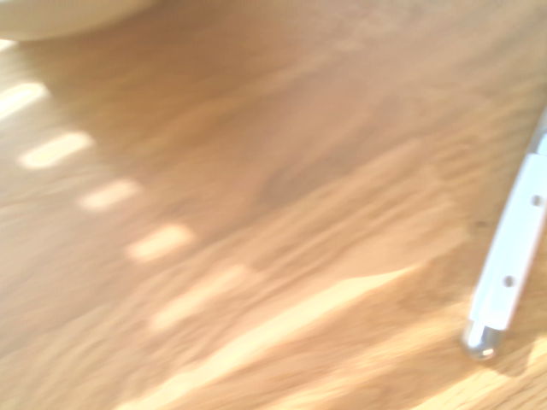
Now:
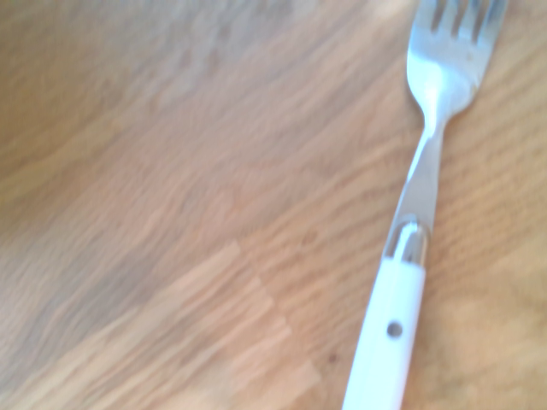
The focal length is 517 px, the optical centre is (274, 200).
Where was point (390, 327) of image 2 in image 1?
[532, 199]
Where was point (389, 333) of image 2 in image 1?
[531, 203]
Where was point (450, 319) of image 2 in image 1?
out of view
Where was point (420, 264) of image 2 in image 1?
out of view
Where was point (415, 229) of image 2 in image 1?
out of view
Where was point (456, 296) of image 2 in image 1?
out of view
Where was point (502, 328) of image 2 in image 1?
out of view
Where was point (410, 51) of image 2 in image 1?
out of view
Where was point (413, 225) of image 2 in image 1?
out of view
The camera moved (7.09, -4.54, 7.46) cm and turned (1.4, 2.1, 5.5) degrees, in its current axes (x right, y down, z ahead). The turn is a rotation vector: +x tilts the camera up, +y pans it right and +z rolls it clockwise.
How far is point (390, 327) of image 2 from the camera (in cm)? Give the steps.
In image 1: (532, 199)
Lens distortion: small
Corrected for the turn = (532, 199) rotated by (-1.4, -2.1, -5.5) degrees = (508, 188)
Shift in y = 188 - 327 = -139 px
Pixels from centre = 188 - 200 = -12 px
Depth = (focal length * move down - pixels from centre * move ahead) / shift = (517 * (-4.54) - (-12) * 7.46) / (-139) = (-2347.18 - (-89.52)) / (-139) = -2257.66 / (-139) = 16.2 cm
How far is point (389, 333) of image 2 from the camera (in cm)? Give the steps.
In image 1: (531, 203)
Lens distortion: small
Corrected for the turn = (531, 203) rotated by (-1.4, -2.1, -5.5) degrees = (507, 192)
Shift in y = 192 - 333 = -141 px
Pixels from centre = 192 - 200 = -8 px
Depth = (focal length * move down - pixels from centre * move ahead) / shift = (517 * (-4.54) - (-8) * 7.46) / (-141) = (-2347.18 - (-59.68)) / (-141) = -2287.5 / (-141) = 16.2 cm
